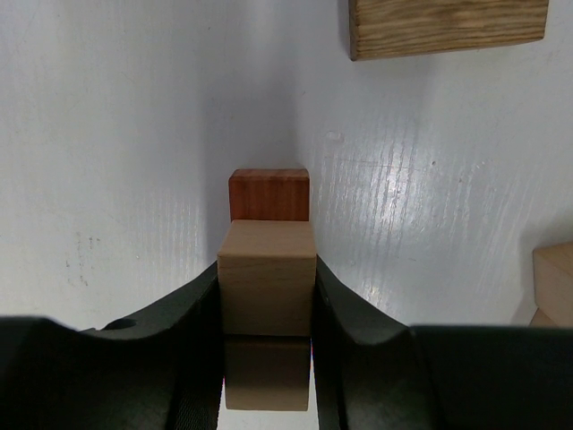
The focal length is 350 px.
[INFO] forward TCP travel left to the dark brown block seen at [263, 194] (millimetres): 7
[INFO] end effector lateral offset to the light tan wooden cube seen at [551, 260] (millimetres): 115 to the right
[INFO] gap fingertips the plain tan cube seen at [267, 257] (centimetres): 4.5
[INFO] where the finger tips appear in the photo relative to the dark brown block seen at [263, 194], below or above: below
